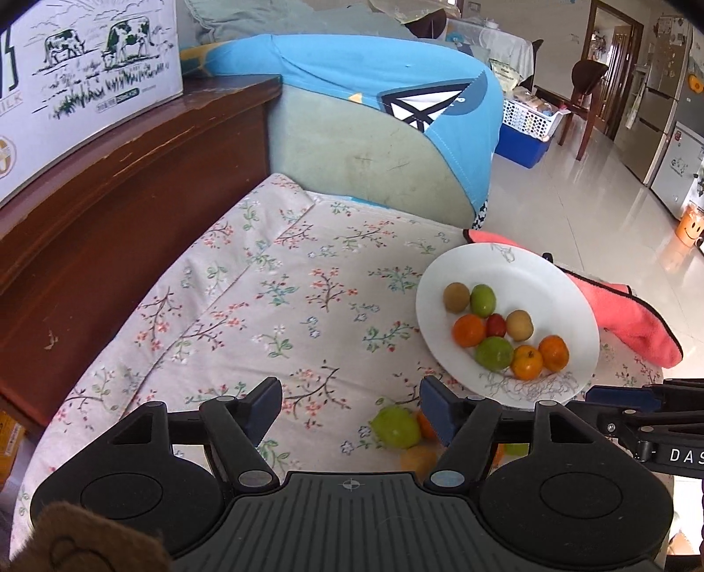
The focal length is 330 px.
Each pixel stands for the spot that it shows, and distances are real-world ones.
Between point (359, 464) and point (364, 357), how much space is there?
0.095m

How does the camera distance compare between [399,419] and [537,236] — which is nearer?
[399,419]

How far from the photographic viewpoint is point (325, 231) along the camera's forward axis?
41.5 centimetres

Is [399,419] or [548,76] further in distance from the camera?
[548,76]

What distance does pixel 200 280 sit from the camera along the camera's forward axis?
31.1cm

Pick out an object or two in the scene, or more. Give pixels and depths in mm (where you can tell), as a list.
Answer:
- milk carton box (88, 66)
- white plate (550, 286): 335 mm
- floral cloth (273, 308): 317 mm
- dark wooden cabinet (132, 198): 227 mm
- green fruit (395, 427): 219 mm
- pink towel (633, 317): 291 mm

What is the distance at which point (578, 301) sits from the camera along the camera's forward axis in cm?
31.3

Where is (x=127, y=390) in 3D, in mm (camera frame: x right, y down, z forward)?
(-192, 74, 227)

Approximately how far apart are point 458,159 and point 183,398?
40.9 cm

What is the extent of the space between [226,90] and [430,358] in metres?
0.357

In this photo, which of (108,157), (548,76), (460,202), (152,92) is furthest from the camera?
(548,76)

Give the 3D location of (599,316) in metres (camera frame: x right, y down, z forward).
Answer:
(0.287, 0.014, 0.304)

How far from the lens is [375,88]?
345mm

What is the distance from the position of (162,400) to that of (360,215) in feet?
1.102

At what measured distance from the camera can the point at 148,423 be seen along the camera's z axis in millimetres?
78

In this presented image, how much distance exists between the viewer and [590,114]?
1580mm

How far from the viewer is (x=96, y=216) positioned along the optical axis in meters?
0.194

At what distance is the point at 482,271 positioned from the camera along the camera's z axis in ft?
1.157
